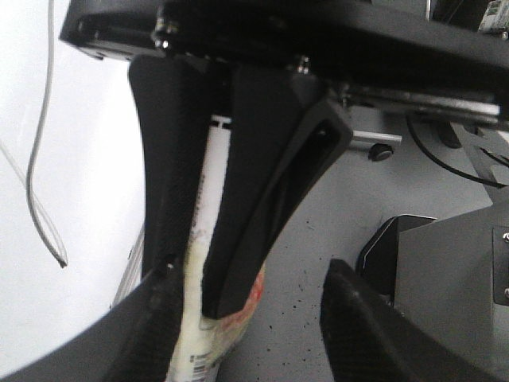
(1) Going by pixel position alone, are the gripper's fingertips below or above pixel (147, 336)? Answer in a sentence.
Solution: The gripper's fingertips appear above pixel (147, 336) in the shot.
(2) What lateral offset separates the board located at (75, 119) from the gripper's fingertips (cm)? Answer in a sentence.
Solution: To line the gripper up with the board located at (75, 119), it needs to move 13.4 cm to the left.
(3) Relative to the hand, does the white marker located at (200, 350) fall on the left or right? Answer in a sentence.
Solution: Relative to the gripper, the white marker located at (200, 350) is on the left.
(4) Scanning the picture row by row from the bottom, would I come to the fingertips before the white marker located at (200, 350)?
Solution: No.
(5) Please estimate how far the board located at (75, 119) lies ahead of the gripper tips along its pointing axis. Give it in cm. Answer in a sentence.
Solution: In the pointing direction, the distance still to close between the jaws and the board located at (75, 119) is 20.3 cm.
